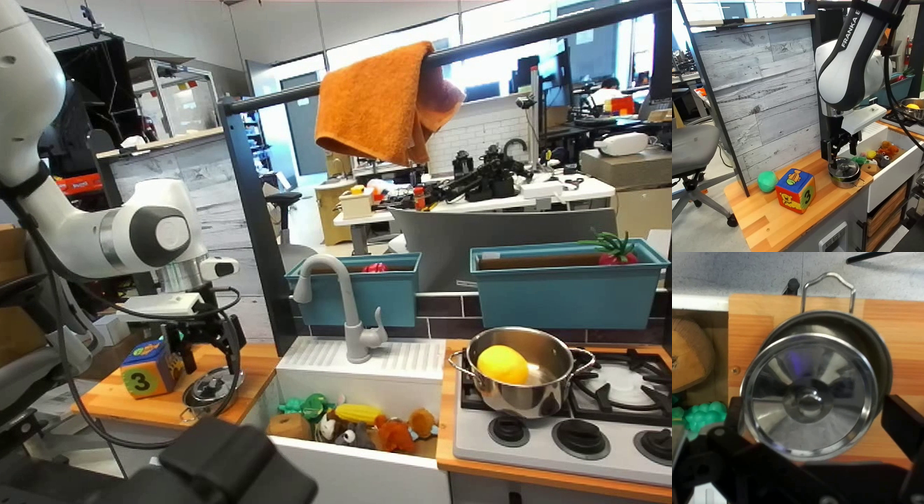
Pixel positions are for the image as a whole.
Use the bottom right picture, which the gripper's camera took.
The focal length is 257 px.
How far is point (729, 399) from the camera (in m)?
0.223
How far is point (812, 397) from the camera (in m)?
0.184
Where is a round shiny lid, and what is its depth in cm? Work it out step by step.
Position in the image: (786, 427)
Edge pixels: (752, 362), (866, 429)
Span in the image = √((866 - 752)² + (429 - 362)²) = 132 px
Real span ≈ 9.7 cm
Depth = focal length × real span / span in the image = 257 × 9.7 / 132 = 18.9 cm
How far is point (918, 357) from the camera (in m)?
0.215
